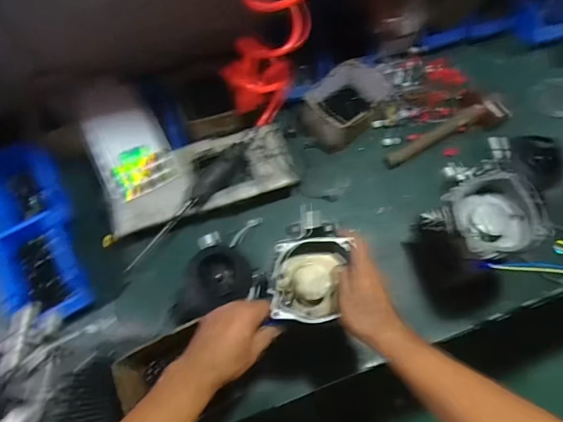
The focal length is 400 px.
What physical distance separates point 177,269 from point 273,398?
11.70 inches

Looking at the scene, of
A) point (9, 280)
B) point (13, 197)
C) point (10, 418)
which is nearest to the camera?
point (10, 418)

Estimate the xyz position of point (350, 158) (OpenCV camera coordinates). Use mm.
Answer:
(144, -109, 839)

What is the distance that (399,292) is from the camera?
753 mm

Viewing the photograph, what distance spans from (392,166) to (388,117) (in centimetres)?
11.5

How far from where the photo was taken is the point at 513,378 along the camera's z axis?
46.69 inches

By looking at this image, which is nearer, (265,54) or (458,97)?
(265,54)

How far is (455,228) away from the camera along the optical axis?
0.579 m

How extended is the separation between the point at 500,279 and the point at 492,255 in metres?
0.215

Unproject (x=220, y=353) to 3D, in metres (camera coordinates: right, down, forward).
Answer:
(-0.069, 0.161, 0.454)

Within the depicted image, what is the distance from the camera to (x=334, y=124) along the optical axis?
2.622 ft

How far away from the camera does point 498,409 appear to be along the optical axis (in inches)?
13.93

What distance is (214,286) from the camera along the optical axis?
62.5 cm

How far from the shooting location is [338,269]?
0.561 metres

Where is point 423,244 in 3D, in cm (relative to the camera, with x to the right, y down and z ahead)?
(26.0, 6.1, 73.7)

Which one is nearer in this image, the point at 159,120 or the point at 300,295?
the point at 300,295

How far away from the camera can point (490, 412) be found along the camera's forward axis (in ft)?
1.165

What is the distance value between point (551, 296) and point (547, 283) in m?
0.024

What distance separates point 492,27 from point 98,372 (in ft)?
3.503

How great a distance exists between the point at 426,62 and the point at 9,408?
977 millimetres

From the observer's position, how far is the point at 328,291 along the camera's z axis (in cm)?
55.7

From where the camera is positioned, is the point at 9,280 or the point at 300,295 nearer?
the point at 300,295

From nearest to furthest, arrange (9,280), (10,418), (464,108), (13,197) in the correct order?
(10,418), (9,280), (13,197), (464,108)
